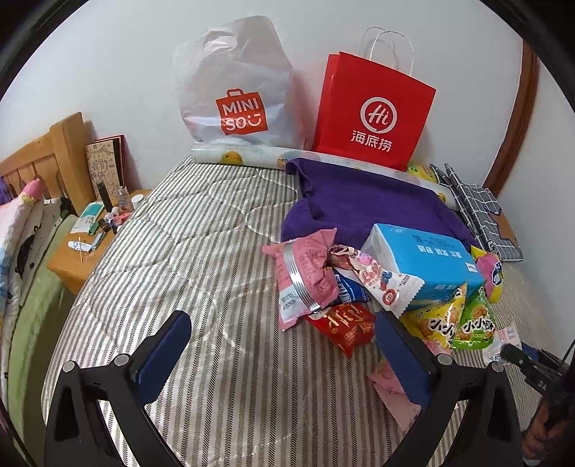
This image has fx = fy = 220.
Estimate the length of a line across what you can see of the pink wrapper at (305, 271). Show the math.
Real span ≈ 6.8 cm
Endpoints: (298, 237), (315, 311)
Span in pixels = √((315 − 298)² + (311 − 237)²) = 76 px
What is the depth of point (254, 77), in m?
0.30
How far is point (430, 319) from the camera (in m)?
0.18
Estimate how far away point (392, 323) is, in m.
0.09
